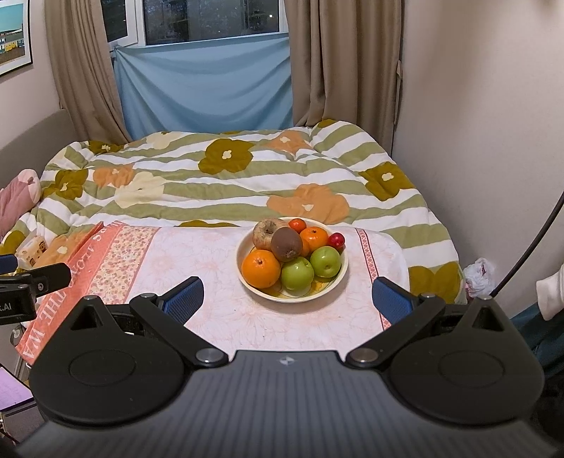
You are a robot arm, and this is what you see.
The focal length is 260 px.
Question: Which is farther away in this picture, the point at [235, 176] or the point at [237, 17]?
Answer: The point at [237, 17]

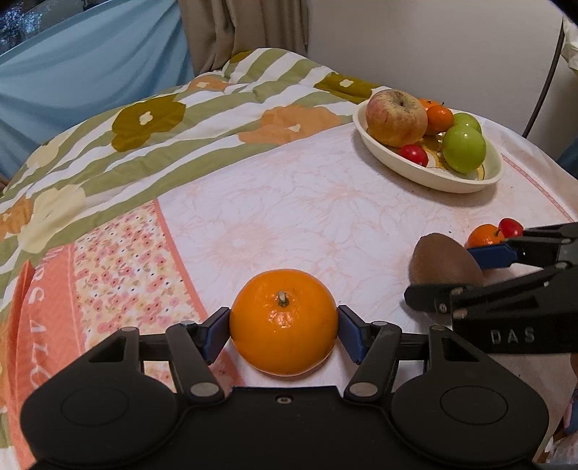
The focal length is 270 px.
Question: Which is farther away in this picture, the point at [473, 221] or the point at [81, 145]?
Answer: The point at [81, 145]

